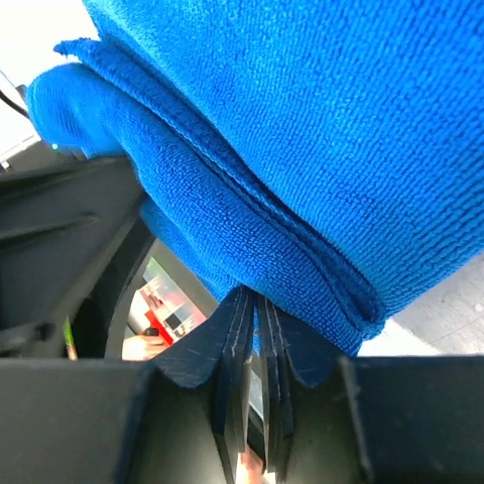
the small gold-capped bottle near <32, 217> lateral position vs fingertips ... can't see any small gold-capped bottle
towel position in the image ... <340, 131>
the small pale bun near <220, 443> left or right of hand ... small pale bun not found
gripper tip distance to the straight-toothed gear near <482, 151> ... not in this picture
